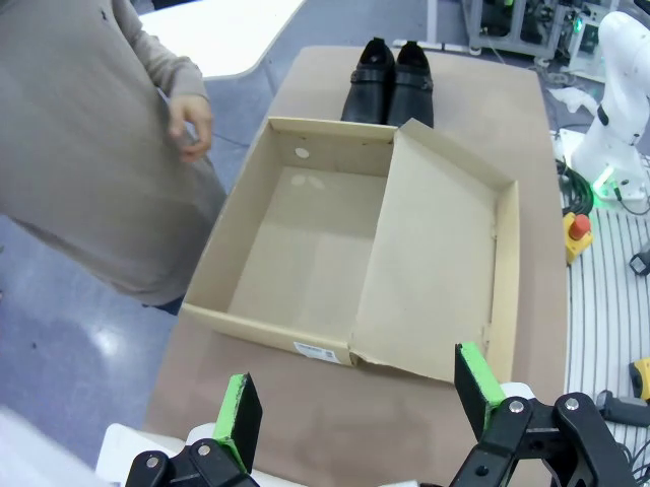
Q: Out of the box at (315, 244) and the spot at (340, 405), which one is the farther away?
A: box at (315, 244)
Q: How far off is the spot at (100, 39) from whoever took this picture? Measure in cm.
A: 38.5
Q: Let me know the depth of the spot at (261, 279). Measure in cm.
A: 56.8
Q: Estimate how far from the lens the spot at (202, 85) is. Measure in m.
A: 0.552
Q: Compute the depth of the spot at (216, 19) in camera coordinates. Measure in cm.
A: 105.4
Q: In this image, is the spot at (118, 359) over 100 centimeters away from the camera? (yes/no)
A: Yes.
